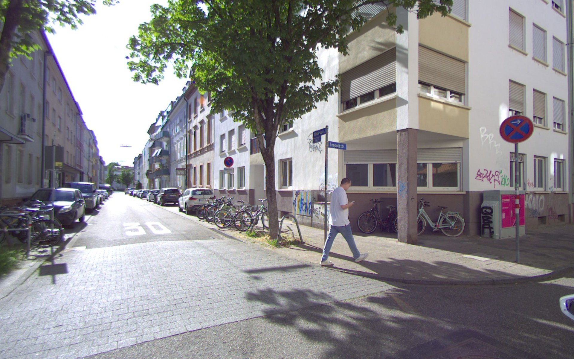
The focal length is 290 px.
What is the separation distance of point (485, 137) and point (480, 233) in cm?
328

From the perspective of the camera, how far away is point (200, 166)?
28.5 metres

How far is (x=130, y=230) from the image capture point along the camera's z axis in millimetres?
10210

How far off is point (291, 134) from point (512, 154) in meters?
8.82

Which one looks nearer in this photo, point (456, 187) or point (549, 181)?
point (456, 187)

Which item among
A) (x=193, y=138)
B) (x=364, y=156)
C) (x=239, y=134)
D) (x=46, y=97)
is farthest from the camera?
(x=193, y=138)

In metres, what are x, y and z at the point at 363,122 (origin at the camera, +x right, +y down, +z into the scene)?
(2.39, -1.83, 9.50)

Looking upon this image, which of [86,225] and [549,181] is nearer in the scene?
[86,225]

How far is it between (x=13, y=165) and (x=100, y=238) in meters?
13.0

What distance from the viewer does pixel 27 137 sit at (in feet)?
60.3

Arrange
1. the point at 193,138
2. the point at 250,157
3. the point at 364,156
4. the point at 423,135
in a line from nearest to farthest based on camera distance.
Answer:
the point at 423,135 → the point at 364,156 → the point at 250,157 → the point at 193,138

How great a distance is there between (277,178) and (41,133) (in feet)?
67.4

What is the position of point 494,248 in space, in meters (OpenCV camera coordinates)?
(4.99, 1.57, 7.15)

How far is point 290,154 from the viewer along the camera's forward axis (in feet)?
44.1

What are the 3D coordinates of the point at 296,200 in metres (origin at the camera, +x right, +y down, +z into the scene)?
(0.31, 0.76, 12.26)

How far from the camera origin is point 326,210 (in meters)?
6.09

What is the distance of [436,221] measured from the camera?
9547 mm

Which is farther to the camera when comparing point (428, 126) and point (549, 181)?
point (549, 181)

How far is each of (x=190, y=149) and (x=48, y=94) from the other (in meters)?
12.5

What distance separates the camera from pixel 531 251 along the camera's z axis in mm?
7237

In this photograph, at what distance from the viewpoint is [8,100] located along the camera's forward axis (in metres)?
16.0

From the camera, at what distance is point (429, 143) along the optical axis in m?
10.1

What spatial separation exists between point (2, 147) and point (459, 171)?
69.2 ft
